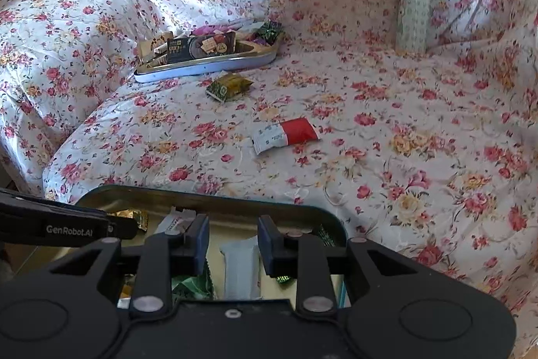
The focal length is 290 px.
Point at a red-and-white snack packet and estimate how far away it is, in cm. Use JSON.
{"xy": [295, 131], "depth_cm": 32.6}
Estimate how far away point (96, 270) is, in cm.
6.6
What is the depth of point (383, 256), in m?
0.077
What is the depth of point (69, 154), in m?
0.422
